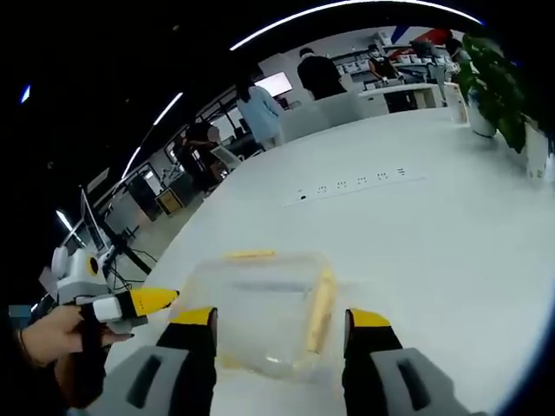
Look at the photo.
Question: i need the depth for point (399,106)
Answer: It's roughly 203.8 centimetres from the lens.

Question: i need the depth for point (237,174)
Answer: It's roughly 85.4 centimetres from the lens.

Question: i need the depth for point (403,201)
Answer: It's roughly 23.3 centimetres from the lens.

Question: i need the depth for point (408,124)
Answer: It's roughly 45.1 centimetres from the lens.

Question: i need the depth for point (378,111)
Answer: It's roughly 182.4 centimetres from the lens.

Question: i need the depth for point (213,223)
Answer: It's roughly 51.0 centimetres from the lens.

